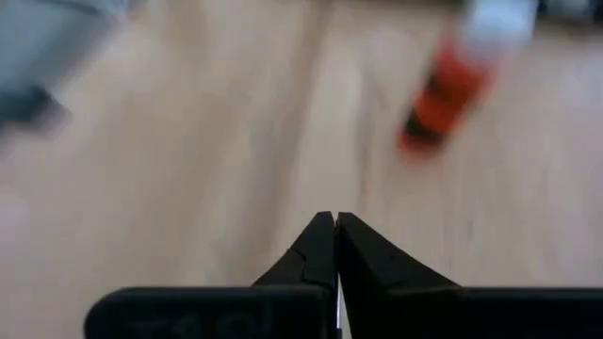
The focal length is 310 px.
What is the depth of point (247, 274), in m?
0.151
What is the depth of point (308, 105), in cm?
21.6
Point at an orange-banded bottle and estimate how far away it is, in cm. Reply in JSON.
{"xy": [495, 29], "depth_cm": 13.6}
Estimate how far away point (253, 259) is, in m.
0.155
